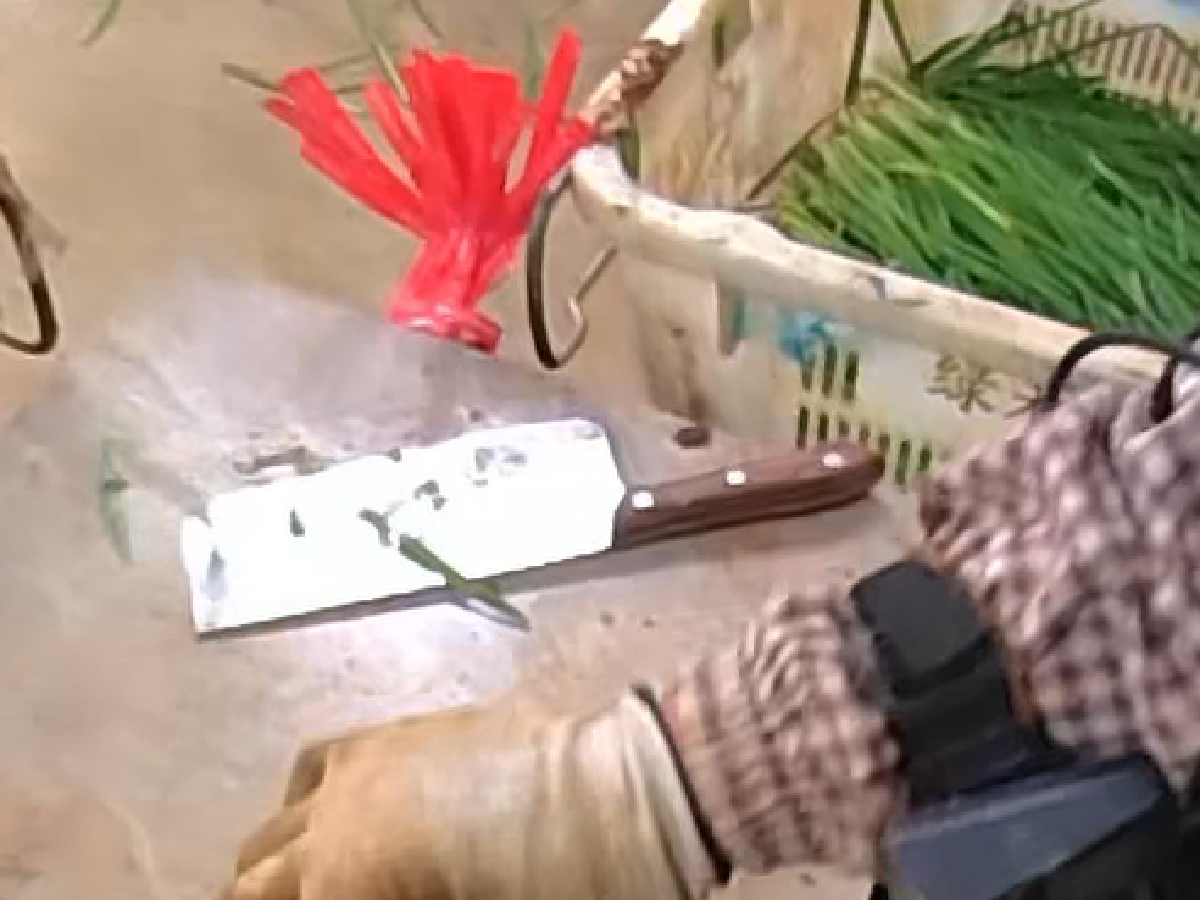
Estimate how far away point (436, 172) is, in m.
0.694
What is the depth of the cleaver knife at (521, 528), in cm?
65.8
